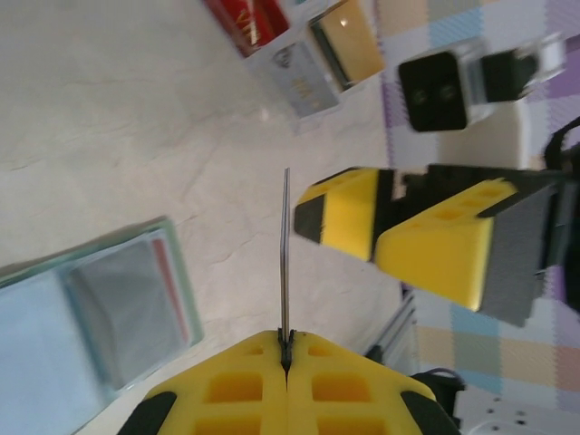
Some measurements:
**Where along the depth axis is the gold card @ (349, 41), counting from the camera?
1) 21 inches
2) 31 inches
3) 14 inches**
3

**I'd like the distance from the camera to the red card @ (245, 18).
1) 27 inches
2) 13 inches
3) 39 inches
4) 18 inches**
2

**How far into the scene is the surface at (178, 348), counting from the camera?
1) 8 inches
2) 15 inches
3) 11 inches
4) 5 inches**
3

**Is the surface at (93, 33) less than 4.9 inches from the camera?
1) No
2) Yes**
1

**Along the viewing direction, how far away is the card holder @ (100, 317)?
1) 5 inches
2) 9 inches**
2

